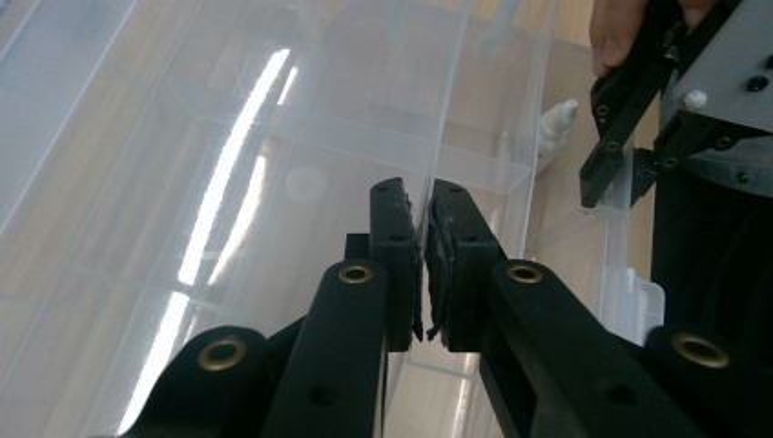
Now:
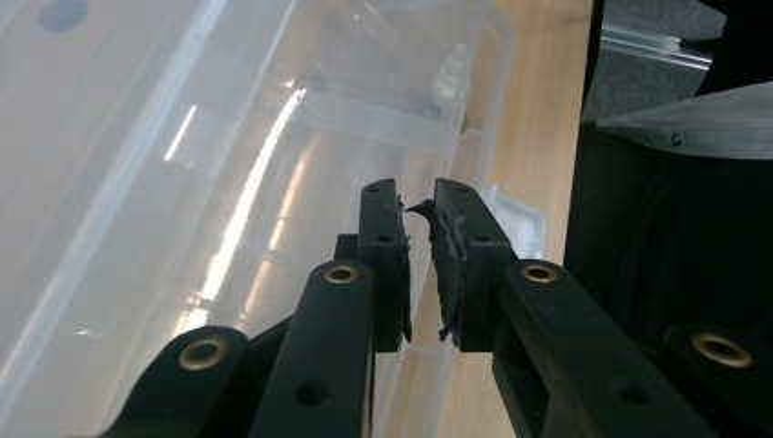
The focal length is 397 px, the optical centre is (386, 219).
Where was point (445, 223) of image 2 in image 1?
on the gripper
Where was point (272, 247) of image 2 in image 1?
hidden
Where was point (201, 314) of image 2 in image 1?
hidden
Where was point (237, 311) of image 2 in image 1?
hidden
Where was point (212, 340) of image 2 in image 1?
on the gripper
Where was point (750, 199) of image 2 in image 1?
out of view
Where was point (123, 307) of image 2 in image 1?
hidden
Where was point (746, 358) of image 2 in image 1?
on the gripper
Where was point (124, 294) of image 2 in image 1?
hidden
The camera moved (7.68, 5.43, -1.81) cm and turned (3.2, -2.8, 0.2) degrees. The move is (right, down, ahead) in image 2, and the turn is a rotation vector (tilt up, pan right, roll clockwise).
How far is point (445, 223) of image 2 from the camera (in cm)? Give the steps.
Match in image 1: it moves with the camera, so can't triangulate
Estimated depth: about 10.1 cm
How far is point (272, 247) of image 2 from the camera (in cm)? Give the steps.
Match in image 1: hidden, so can't triangulate
Estimated depth: about 30.6 cm
